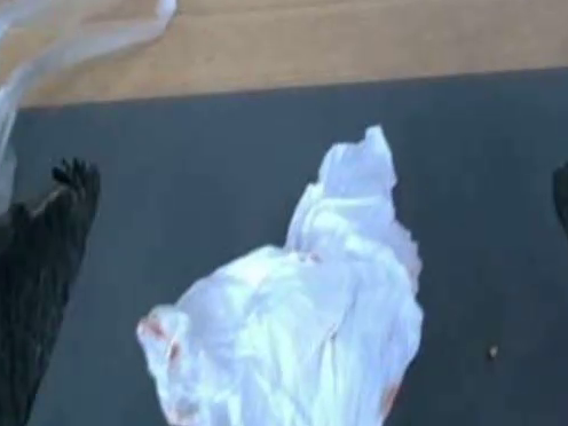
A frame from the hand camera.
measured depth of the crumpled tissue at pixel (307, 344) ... 13.9 centimeters
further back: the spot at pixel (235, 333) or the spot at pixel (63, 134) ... the spot at pixel (63, 134)
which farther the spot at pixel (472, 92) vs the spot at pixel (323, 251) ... the spot at pixel (472, 92)
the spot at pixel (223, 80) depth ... 22.4 centimeters
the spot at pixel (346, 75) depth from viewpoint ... 23.2 centimeters
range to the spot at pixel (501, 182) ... 21.3 centimeters
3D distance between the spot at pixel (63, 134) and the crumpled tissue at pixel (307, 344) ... 11.6 centimeters
